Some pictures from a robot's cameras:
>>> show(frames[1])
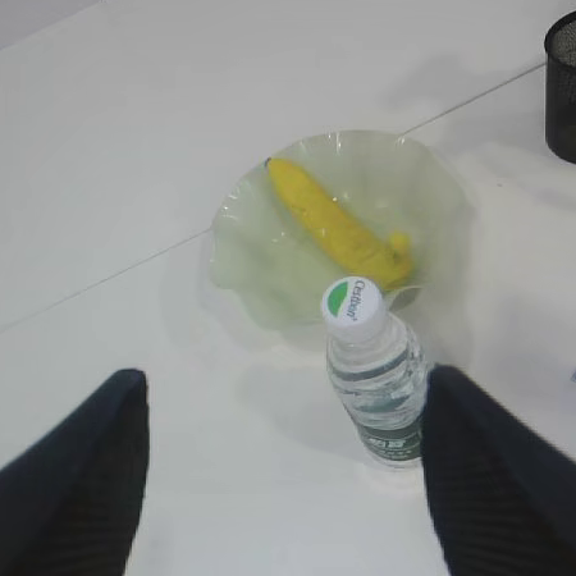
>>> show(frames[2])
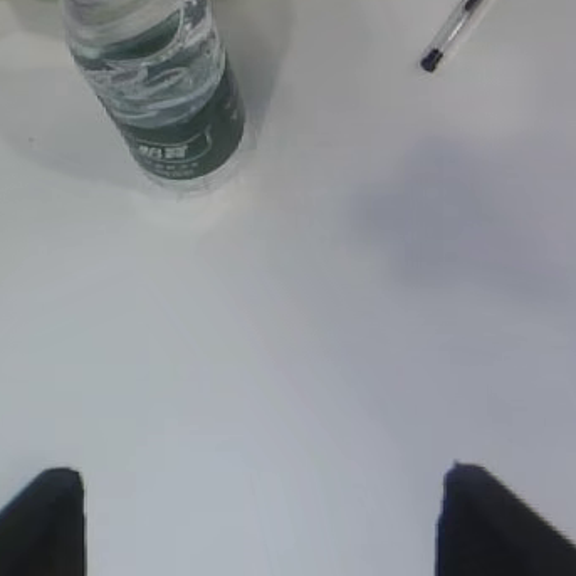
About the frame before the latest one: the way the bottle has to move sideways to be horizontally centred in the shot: left.
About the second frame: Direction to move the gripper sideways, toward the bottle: left.
